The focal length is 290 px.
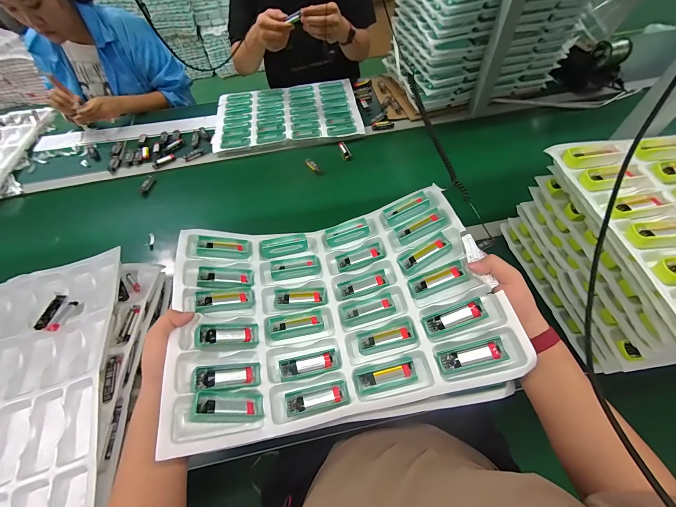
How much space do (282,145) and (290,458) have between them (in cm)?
80.9

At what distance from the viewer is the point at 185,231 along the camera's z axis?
0.469 metres

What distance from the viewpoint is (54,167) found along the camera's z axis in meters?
0.903

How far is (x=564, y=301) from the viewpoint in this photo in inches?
20.03

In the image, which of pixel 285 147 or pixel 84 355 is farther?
pixel 285 147

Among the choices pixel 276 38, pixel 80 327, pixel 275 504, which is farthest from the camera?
pixel 276 38

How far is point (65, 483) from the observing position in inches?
15.12

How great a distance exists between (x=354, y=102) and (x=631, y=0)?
34.93 inches

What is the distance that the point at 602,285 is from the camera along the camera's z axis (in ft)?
1.430

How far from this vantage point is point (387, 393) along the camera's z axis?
380 mm

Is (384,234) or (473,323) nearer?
(473,323)

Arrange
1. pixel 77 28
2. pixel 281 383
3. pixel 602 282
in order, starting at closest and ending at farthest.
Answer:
pixel 281 383, pixel 602 282, pixel 77 28

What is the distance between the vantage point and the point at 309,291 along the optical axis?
0.461 metres

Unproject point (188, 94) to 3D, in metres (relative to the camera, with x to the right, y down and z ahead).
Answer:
(-0.572, -0.609, 1.106)

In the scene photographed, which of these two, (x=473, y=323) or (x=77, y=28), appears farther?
(x=77, y=28)

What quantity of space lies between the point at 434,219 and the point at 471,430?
0.491 m

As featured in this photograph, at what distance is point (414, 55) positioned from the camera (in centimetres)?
91.4

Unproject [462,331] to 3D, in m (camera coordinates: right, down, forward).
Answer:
(0.162, 0.102, 0.377)

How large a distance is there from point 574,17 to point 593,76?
0.210 meters

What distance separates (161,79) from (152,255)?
0.740 meters

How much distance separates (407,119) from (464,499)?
3.072 feet

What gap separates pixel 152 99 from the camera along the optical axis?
1.049 metres

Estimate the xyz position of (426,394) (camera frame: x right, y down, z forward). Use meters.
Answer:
(0.113, 0.180, 0.369)
